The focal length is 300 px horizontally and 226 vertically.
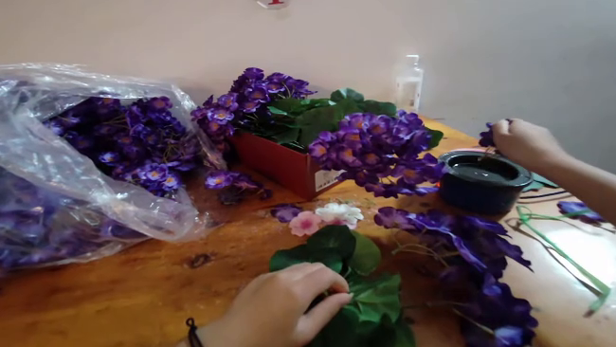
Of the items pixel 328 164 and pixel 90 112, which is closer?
pixel 328 164

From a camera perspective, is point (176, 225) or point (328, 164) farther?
point (328, 164)

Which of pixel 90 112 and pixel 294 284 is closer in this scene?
pixel 294 284

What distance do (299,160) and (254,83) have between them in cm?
22.8

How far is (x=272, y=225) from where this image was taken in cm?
47.7

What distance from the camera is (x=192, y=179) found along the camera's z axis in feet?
1.85

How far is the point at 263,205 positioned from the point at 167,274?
7.23 inches

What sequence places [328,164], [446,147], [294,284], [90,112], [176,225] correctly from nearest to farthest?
[294,284] → [176,225] → [328,164] → [90,112] → [446,147]

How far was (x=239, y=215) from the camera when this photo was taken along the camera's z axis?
1.627ft

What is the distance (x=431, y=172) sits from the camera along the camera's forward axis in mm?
392

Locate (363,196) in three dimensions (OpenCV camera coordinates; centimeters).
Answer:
(8.9, 4.6, 53.7)

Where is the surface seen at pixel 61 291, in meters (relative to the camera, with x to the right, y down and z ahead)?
(-0.298, 0.186, 0.377)

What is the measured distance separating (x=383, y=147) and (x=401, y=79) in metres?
0.54

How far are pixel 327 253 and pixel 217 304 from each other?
0.456 feet

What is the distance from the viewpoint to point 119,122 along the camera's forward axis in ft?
1.83

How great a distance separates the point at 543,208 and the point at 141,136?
694 millimetres

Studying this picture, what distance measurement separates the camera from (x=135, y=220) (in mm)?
350

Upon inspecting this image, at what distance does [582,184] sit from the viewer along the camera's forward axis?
34.1cm

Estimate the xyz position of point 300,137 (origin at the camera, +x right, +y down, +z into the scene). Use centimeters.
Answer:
(-1.3, -8.3, 51.9)

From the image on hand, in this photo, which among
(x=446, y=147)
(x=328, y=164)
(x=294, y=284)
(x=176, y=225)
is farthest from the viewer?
(x=446, y=147)

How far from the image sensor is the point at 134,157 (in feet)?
1.82

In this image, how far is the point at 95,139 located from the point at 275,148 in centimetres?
37.8

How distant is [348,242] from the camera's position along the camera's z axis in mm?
395
